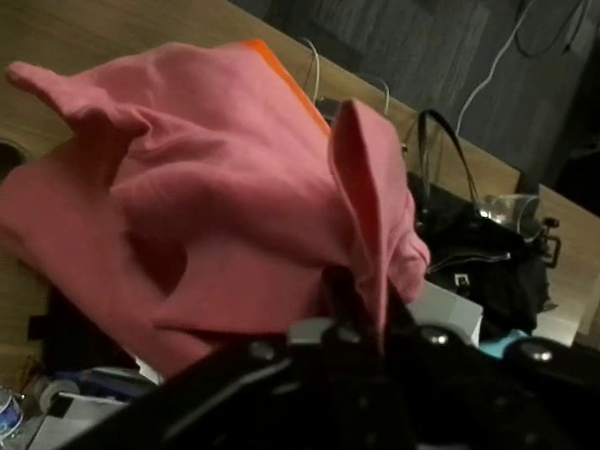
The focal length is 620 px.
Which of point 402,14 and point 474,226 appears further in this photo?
point 402,14

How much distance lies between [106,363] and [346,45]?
1.443 m

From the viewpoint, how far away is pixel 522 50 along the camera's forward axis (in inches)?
102.34

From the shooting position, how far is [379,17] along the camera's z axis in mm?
2065

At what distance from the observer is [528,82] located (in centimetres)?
268.0

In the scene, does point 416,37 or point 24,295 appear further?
point 416,37

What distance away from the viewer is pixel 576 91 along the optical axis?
2.933m

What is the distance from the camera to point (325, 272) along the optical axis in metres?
0.166

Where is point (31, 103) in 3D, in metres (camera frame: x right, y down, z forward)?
(-0.332, -0.151, 0.739)

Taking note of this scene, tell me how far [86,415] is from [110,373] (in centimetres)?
6.6

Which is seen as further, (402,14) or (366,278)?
(402,14)

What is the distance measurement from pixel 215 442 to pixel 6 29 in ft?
2.411

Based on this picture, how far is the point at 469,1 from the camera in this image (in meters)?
2.326

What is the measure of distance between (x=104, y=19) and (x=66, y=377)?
0.481m

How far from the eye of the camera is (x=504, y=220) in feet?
4.524

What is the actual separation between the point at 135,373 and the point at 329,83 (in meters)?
0.553

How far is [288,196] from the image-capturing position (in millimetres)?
171

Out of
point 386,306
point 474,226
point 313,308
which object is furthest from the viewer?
point 474,226

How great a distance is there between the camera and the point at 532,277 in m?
1.389

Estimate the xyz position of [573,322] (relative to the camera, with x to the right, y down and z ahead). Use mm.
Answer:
(733, 264, 1743)

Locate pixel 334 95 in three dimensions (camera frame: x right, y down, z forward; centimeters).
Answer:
(5.6, -21.6, 104.0)

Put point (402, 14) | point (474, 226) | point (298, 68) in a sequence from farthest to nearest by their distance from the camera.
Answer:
point (402, 14) > point (474, 226) > point (298, 68)

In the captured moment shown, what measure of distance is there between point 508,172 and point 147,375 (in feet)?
3.003
